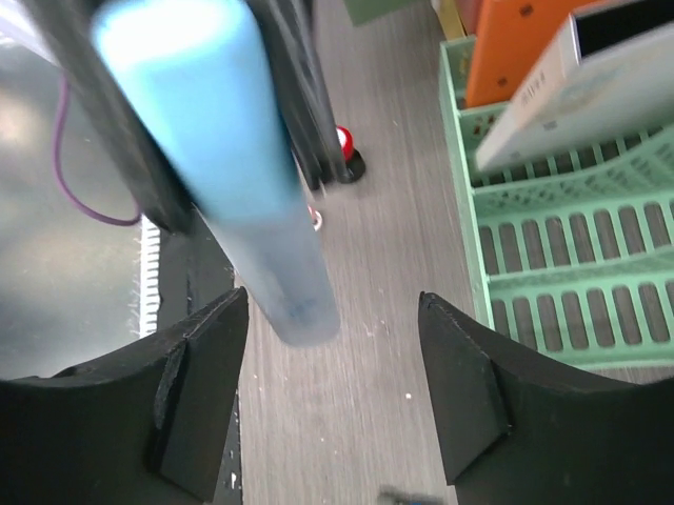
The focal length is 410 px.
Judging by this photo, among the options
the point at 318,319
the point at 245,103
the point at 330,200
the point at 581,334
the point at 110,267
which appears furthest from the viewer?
the point at 110,267

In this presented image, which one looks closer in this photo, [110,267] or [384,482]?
[384,482]

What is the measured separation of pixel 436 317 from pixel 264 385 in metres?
0.382

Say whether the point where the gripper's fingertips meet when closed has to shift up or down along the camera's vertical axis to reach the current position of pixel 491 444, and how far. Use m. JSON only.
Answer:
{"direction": "down", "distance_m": 0.019}

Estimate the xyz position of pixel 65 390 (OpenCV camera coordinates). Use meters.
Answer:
(-0.034, 0.018, 0.051)

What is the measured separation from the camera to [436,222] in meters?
0.460

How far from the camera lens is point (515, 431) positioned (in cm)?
6.7

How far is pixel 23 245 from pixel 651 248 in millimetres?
780

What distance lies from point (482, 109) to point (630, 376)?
288 millimetres

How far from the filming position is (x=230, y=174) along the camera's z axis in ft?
0.243

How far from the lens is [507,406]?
0.071 metres

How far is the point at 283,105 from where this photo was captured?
73mm

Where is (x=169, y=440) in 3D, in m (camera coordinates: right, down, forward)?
(-0.034, 0.038, 0.081)

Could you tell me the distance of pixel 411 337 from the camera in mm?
439

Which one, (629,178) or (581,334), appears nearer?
(629,178)

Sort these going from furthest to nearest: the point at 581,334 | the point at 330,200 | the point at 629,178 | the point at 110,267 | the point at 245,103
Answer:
the point at 110,267 > the point at 330,200 > the point at 581,334 > the point at 629,178 > the point at 245,103

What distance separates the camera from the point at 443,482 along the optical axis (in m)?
0.401

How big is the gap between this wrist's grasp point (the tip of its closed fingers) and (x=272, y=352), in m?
0.341

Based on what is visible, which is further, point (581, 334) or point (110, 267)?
point (110, 267)

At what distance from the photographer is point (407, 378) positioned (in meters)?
0.430

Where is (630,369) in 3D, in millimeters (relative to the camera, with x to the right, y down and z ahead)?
(277, 112, 387)

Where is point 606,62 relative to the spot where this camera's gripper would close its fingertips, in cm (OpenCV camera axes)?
(11.0, -9.4, 1.5)

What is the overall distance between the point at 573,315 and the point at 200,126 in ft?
1.426

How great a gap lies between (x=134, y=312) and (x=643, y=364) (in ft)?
1.746

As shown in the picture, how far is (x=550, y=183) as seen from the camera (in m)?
0.364

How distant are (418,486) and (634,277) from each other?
295 mm

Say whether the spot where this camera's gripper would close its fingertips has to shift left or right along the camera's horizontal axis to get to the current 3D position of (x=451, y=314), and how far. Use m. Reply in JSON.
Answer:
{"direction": "right", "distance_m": 0.035}
